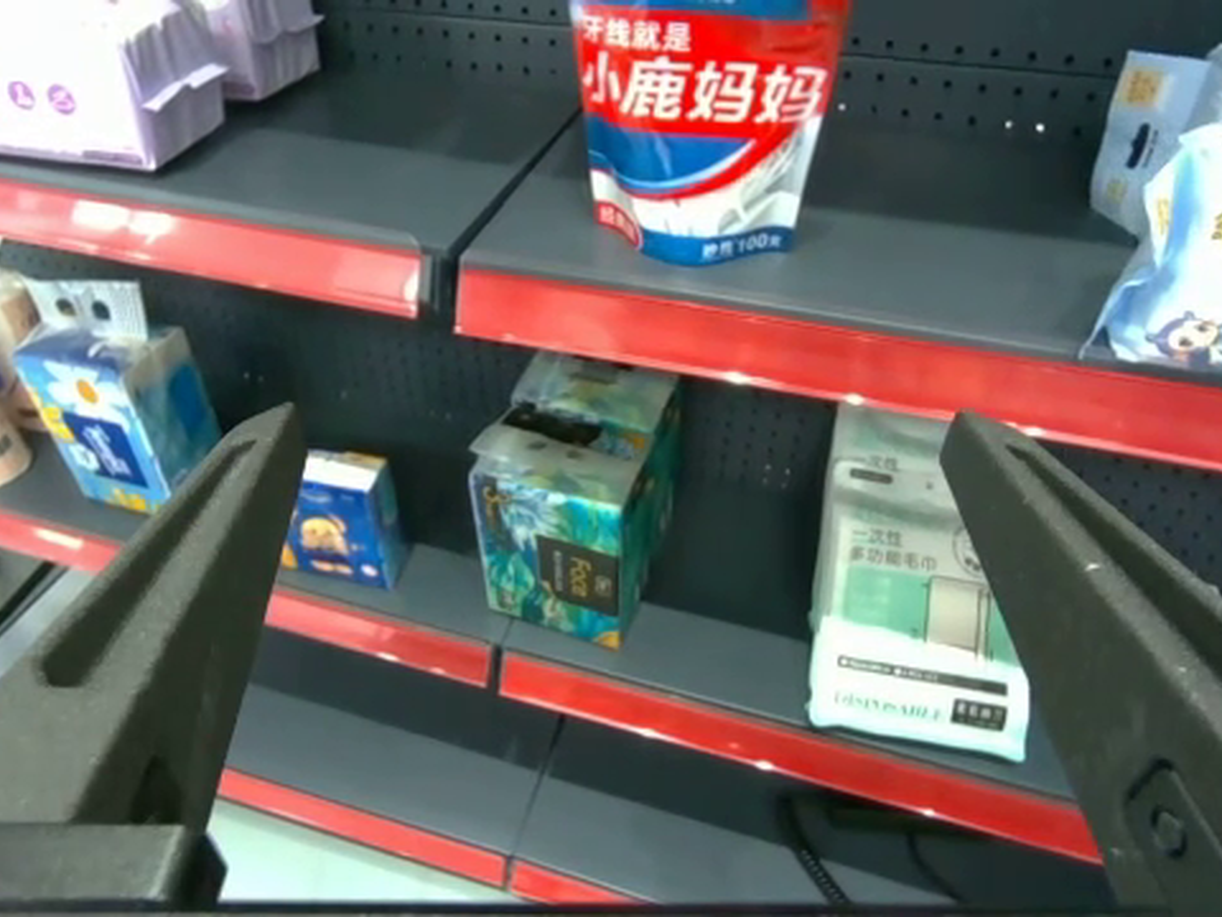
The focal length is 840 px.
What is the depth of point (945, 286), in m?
0.472
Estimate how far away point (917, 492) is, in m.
0.728
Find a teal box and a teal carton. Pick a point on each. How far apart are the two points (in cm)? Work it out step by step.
Teal box: at (118, 390), depth: about 72.0 cm
Teal carton: at (344, 543), depth: about 74.5 cm
Difference in the image plane: about 23.3 cm
Depth difference = 74.5 - 72.0 = 2.5 cm
Total distance = sqrt(difference in the image plane^2 + depth difference^2) = sqrt(23.3^2 + 2.5^2) = 23.4 cm
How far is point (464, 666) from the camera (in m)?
0.747
